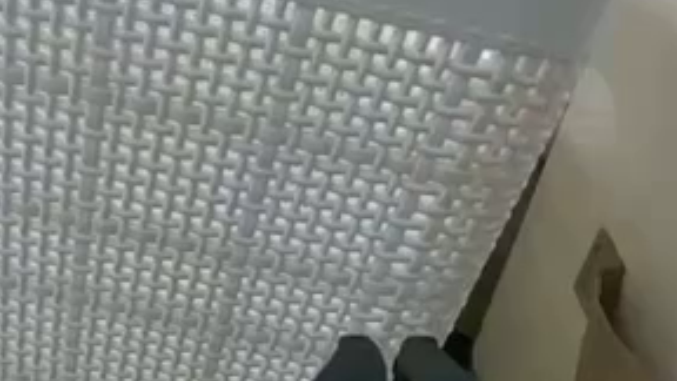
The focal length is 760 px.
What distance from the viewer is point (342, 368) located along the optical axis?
91 millimetres

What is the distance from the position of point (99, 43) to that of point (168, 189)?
2.8cm

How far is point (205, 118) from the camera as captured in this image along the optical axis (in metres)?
0.130

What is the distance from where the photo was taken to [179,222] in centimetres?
14.1

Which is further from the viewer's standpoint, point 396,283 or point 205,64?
point 396,283

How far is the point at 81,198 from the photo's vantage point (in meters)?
0.138

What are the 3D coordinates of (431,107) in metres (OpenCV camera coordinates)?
(0.015, -0.014, 0.127)

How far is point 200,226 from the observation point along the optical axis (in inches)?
5.54

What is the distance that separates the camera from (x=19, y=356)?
15.9 centimetres

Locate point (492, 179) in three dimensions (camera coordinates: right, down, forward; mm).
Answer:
(27, -2, 134)

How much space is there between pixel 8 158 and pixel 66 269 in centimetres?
2.5

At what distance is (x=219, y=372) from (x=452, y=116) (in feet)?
0.244

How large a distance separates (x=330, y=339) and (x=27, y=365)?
6.6 centimetres

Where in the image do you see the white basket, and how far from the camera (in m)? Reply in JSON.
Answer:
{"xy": [34, 229], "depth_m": 0.142}

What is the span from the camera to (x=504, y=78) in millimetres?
124

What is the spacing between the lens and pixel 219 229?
0.462 ft
